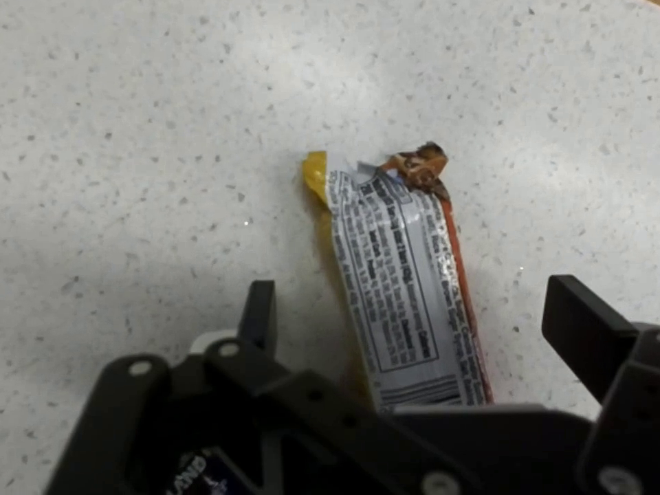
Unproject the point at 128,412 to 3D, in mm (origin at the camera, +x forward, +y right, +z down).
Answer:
(91, -37, 30)

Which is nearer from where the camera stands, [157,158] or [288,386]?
[288,386]

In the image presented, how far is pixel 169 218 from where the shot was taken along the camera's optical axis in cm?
17.7

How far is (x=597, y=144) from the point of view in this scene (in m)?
0.18

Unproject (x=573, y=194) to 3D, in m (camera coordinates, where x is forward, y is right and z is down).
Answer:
(0.185, 0.089, -0.019)

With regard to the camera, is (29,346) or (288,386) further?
(29,346)

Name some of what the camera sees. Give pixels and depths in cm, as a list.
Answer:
- wrapped snack bar [404, 289]: 16.0 cm

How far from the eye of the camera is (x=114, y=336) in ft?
0.59

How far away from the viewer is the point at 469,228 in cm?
18.4

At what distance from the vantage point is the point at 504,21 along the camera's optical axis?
178 mm

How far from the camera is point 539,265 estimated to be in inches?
7.35

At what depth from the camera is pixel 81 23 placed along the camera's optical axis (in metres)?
0.17

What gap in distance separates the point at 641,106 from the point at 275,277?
146mm

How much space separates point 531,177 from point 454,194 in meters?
0.03

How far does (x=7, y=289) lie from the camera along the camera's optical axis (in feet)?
0.57

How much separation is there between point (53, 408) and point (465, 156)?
6.85 inches

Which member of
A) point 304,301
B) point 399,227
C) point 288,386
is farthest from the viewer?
point 304,301

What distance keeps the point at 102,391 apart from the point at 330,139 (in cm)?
11.4
